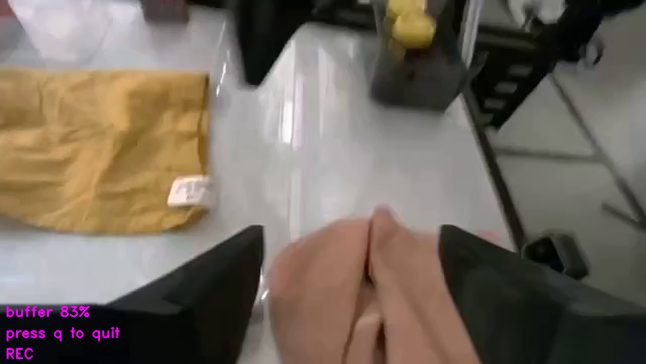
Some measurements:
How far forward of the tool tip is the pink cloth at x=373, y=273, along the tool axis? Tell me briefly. Roughly 15.2 cm ahead of the tips.
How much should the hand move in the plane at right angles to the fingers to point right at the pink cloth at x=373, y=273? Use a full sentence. Move 3.3 cm to the right and 11.9 cm down to align with the pink cloth at x=373, y=273.
